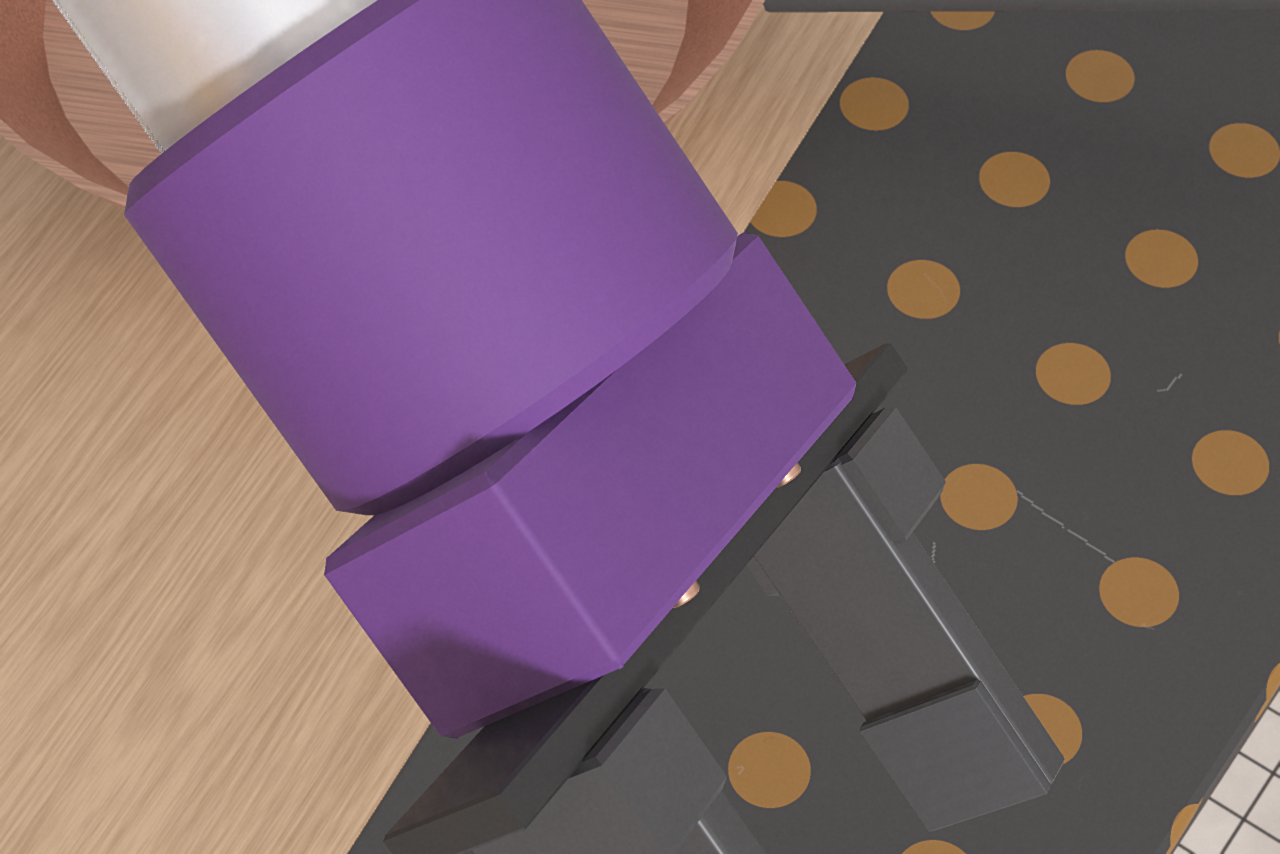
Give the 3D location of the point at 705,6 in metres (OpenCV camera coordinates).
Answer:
(0.018, -0.118, 0.649)

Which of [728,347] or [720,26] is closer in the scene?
[728,347]

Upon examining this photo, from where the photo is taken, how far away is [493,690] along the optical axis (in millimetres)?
302

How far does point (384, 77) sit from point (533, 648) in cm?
7.4

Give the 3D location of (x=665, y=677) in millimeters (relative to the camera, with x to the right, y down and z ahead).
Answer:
(6, 60, 553)

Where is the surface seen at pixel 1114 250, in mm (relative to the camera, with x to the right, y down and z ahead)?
(127, -47, 620)

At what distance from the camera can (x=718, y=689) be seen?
55.1 cm

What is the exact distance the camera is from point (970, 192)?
0.631m

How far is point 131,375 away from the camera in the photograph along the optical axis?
60.1 cm

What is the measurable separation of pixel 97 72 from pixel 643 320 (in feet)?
1.304

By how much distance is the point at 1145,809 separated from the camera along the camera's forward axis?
53.3cm

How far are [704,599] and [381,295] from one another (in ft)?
0.207

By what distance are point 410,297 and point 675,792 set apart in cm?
7.1

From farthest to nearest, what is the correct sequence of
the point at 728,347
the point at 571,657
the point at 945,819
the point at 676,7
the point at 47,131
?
1. the point at 676,7
2. the point at 47,131
3. the point at 945,819
4. the point at 728,347
5. the point at 571,657

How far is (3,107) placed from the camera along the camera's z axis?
0.604 m

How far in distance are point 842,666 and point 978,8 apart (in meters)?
0.294

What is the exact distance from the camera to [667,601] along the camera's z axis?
300 millimetres

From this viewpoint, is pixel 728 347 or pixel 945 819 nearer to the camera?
pixel 728 347

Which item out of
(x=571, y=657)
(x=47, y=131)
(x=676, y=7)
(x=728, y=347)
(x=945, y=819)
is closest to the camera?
(x=571, y=657)

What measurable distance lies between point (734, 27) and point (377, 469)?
329 millimetres

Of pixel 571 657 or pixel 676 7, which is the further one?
pixel 676 7

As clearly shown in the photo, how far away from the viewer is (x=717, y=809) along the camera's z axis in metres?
0.301

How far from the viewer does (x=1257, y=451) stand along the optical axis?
58.5 centimetres
